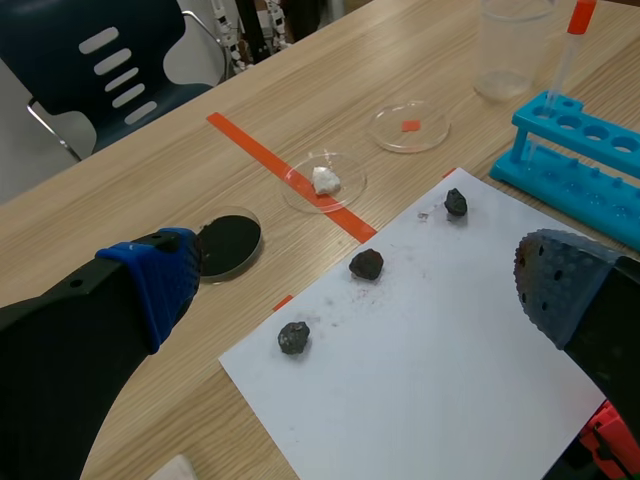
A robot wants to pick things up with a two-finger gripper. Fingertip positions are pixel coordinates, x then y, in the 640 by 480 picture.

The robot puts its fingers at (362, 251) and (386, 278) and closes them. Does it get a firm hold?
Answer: Yes

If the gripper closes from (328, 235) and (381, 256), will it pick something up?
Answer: No

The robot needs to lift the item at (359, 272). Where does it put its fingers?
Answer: [[358, 251], [378, 286]]

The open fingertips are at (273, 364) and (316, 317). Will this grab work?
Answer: Yes

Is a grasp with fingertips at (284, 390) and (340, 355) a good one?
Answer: No

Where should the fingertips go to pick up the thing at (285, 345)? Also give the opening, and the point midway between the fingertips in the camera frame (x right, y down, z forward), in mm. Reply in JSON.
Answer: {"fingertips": [[269, 356], [323, 326]], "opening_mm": 48, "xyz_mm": [-21, 74, 311]}

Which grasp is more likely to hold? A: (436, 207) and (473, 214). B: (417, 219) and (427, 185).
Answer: A

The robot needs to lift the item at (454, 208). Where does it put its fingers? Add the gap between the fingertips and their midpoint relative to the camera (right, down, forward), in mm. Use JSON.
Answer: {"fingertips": [[433, 205], [477, 209]], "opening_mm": 40, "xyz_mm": [123, -37, 369]}

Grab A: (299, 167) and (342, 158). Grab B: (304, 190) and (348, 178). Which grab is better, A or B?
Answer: B

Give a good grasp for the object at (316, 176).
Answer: [[303, 186], [348, 177]]

